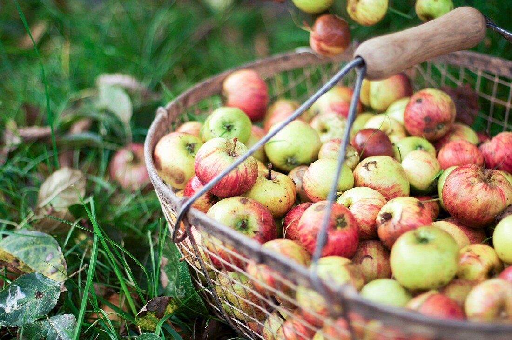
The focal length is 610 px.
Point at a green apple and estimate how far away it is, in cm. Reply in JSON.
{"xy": [424, 258], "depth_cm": 44.4}
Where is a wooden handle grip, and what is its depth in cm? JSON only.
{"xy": [421, 42], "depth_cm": 49.6}
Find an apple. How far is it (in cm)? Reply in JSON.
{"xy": [240, 222], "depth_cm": 52.9}
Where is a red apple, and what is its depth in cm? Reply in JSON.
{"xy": [334, 230], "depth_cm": 49.3}
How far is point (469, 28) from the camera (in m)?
0.522
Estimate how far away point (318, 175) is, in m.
0.577
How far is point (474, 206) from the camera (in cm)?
53.2
